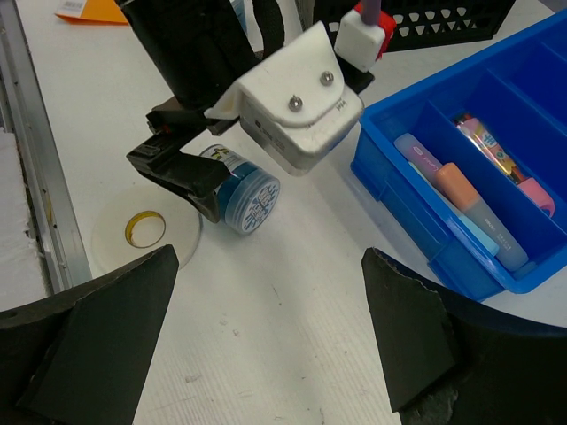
### How far back from the lens is the surface at (346, 235)?
around 35.4 centimetres

### What depth does the camera see the surface at (81, 261) at?
around 35.3 centimetres

### the surface at (499, 237) or the surface at (414, 39) nearer to camera
the surface at (499, 237)

### Looking at this photo, what's the depth of the surface at (330, 221)?
around 36.1 centimetres

### what is distance of the surface at (122, 157) to the camera
around 40.3 centimetres

### Distance of the surface at (65, 78) from the lens?
around 46.2 centimetres

### If you stretched a string from the surface at (499, 237) straight to the surface at (414, 39), how long would it be?
around 29.3 centimetres

